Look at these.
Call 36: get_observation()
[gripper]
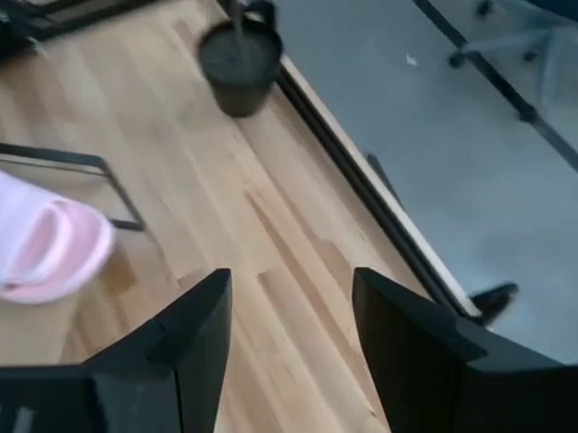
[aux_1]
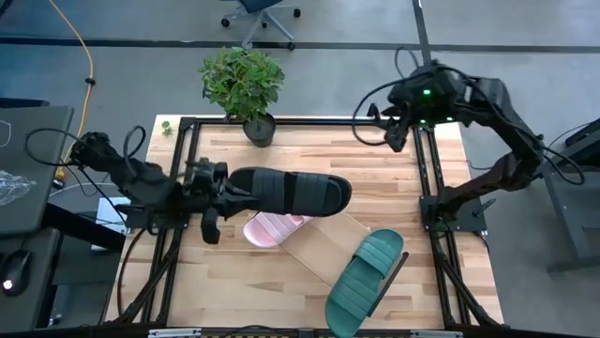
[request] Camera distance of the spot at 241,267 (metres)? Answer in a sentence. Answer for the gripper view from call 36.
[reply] The camera is 0.512 m from the spot at 241,267.
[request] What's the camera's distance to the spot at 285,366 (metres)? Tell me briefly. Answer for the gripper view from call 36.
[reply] 0.472 m.
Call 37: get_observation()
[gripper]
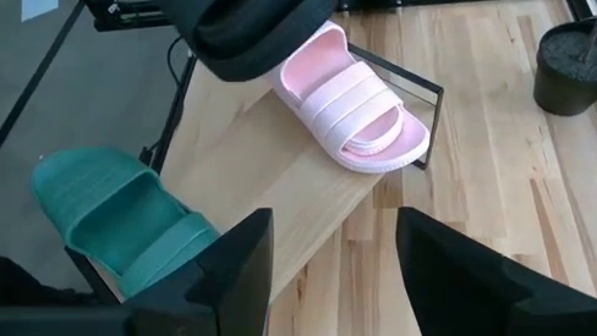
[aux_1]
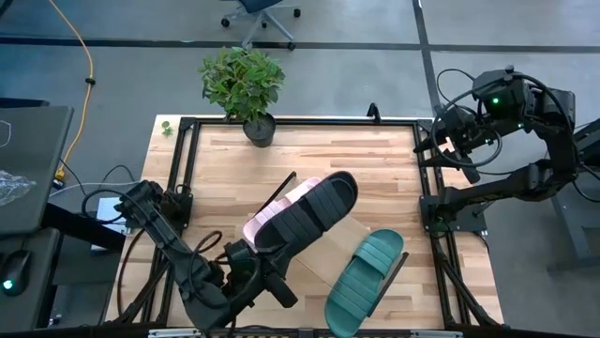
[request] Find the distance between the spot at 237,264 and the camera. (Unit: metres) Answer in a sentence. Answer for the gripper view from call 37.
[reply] It's about 0.073 m away.
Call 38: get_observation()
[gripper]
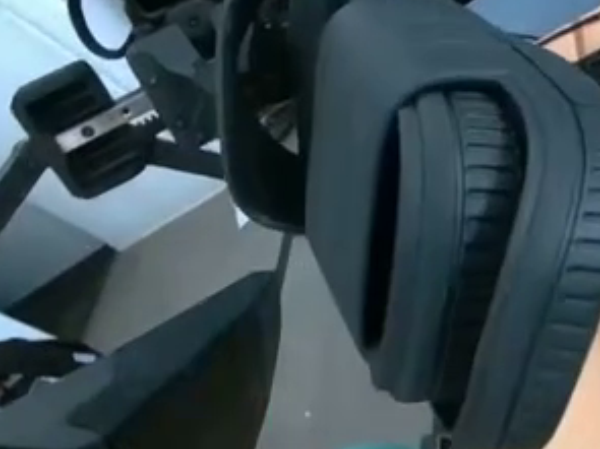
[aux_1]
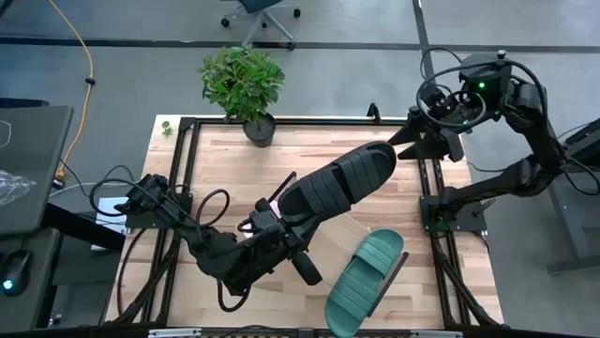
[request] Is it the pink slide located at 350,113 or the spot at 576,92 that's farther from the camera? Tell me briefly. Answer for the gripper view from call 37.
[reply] The spot at 576,92.
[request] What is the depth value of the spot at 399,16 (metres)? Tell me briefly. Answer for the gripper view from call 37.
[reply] About 0.788 m from the camera.
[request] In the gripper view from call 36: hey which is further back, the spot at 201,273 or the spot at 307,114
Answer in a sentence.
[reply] The spot at 307,114 is farther.
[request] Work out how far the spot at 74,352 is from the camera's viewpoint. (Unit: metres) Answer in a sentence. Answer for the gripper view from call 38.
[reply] I'd estimate 2.647 m.
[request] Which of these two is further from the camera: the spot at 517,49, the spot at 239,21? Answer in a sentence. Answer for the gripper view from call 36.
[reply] The spot at 517,49 is the farther one.
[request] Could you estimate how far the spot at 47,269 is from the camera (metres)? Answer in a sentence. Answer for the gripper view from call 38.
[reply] The spot at 47,269 sits about 4.278 m away.
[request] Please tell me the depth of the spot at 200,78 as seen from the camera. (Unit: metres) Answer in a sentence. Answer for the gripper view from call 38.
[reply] The spot at 200,78 sits about 0.292 m away.
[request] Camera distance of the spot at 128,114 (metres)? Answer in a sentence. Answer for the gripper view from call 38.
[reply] It's roughly 0.322 m from the lens.
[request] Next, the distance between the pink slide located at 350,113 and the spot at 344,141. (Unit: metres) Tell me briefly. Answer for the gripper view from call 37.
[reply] ~0.032 m
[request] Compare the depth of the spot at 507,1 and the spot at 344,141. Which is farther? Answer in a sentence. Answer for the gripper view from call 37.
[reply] That's the spot at 507,1.
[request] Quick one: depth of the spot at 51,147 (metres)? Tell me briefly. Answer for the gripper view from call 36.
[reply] 0.549 m or so.
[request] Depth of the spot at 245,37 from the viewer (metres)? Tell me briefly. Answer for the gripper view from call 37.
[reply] 0.210 m from the camera.
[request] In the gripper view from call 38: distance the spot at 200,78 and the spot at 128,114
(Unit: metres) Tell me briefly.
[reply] Approximately 0.048 m.
